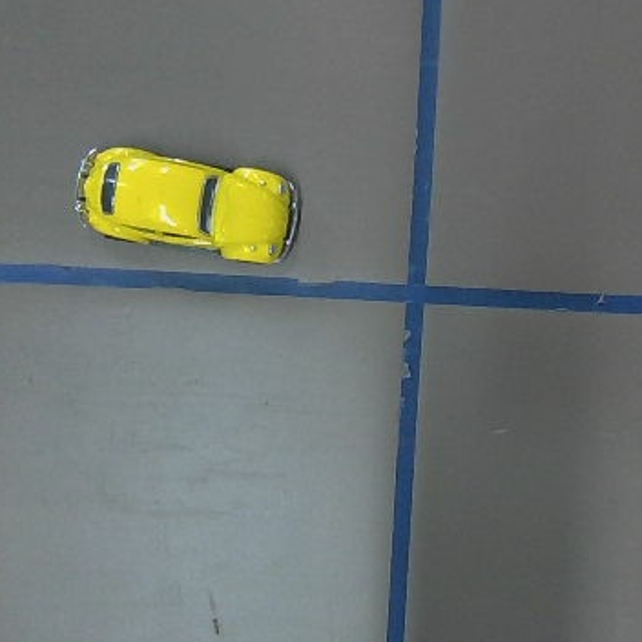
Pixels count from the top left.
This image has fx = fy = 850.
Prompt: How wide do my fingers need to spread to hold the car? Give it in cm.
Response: 4.2 centimeters

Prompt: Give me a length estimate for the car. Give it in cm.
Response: 11.2 centimeters

